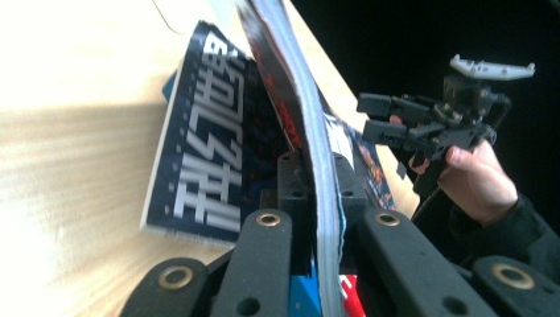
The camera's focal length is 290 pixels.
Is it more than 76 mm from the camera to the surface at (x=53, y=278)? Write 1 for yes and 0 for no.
1
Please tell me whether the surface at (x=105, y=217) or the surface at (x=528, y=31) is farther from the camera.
Comparing the surface at (x=528, y=31) and the surface at (x=105, y=217), the more distant object is the surface at (x=528, y=31).
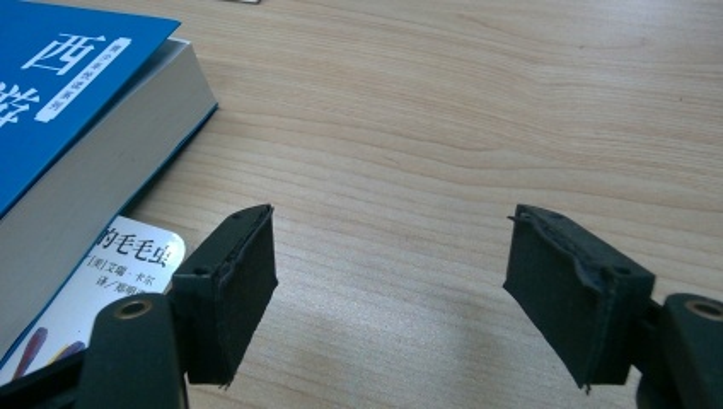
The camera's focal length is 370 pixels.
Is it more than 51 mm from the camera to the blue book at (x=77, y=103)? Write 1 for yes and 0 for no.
1
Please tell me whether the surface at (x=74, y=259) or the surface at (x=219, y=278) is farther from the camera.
Comparing the surface at (x=219, y=278) and the surface at (x=74, y=259), the more distant object is the surface at (x=74, y=259).
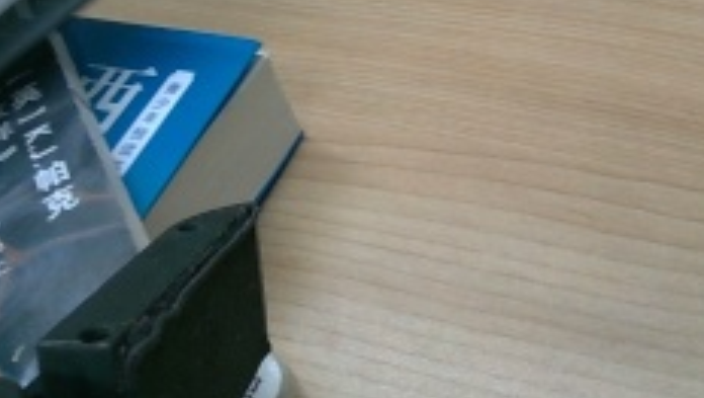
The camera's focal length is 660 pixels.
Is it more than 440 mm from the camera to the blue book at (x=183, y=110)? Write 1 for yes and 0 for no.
0
